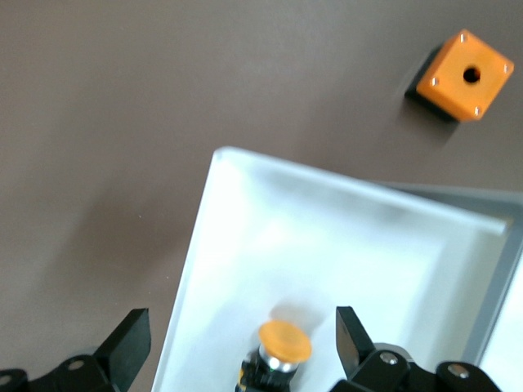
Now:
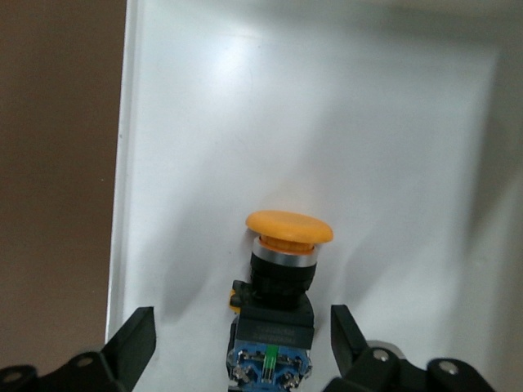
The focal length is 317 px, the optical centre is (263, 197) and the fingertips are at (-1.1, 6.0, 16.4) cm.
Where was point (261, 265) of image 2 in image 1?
[262, 364]
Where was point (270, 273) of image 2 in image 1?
[266, 371]
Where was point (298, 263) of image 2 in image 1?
[285, 368]
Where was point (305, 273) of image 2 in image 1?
[289, 375]
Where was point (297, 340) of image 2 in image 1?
out of view
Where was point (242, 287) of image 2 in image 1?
[248, 367]
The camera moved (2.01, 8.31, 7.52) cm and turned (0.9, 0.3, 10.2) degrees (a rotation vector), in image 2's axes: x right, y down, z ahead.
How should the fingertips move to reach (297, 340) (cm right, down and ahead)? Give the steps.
Match in image 1: out of view, so can't triangulate
Depth by eye ≈ 15.2 cm
Right of the camera = (x - centre x) * depth / focal length = (297 - 263) * 15.2 / 317 = 1.6 cm
Down from the camera = (y - centre y) * depth / focal length = (340 - 197) * 15.2 / 317 = 6.9 cm
From the fingertips = (right, down, depth) - fingertips = (1.6, 6.9, 15.2) - (-1.1, 6.0, 16.4) = (2.7, 0.9, -1.2) cm
Is that point where the fingertips would close? maybe
